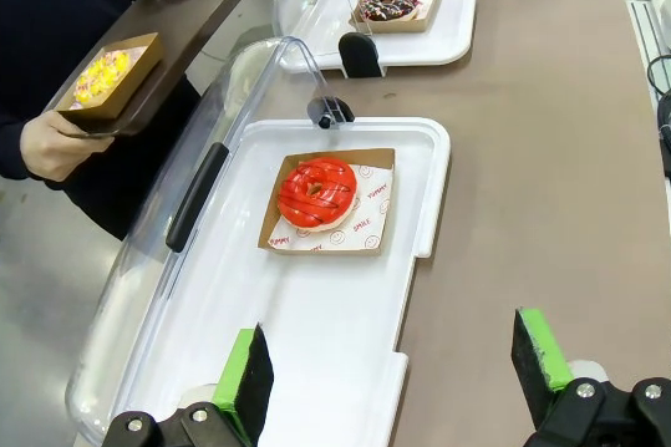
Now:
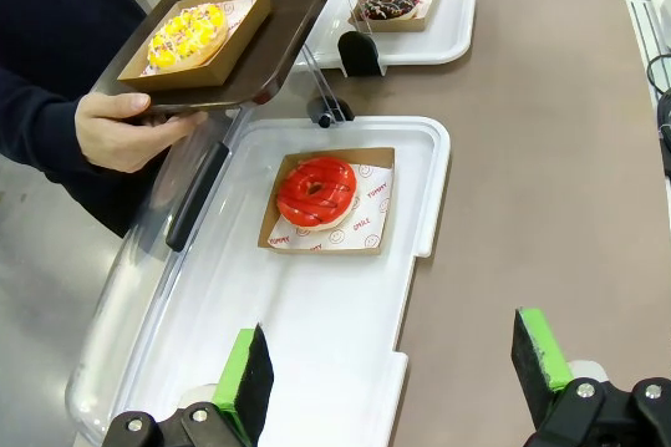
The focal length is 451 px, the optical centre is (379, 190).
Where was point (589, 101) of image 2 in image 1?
[589, 102]
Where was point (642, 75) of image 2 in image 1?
[643, 76]
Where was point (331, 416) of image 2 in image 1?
[331, 416]
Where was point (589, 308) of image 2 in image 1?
[589, 308]
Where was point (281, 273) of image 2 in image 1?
[282, 273]
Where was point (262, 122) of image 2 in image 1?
[262, 123]
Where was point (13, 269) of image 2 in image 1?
[13, 269]
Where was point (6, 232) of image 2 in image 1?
[7, 232]
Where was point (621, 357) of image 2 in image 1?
[621, 357]
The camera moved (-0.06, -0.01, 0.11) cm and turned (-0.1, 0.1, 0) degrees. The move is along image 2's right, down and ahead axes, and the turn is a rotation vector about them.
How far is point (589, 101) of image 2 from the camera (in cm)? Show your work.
Same point in image 1: (589, 102)
Lens distortion: too large to triangulate
Depth by eye ≈ 52.4 cm
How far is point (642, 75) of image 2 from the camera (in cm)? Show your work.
Same point in image 1: (643, 76)
Lens distortion: too large to triangulate
Depth by eye ≈ 52.7 cm
